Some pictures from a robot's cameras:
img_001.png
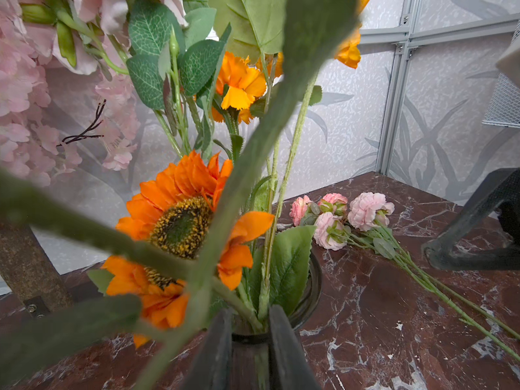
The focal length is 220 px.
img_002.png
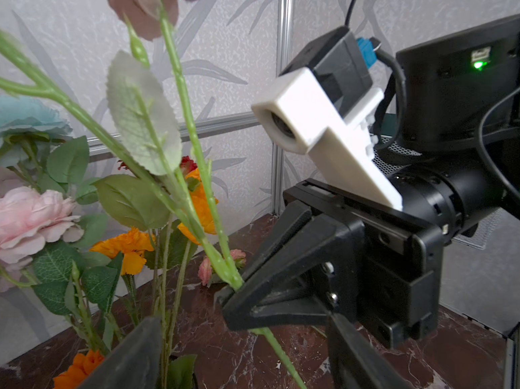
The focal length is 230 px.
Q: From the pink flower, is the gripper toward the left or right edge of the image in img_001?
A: Left.
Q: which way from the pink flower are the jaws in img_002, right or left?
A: Right.
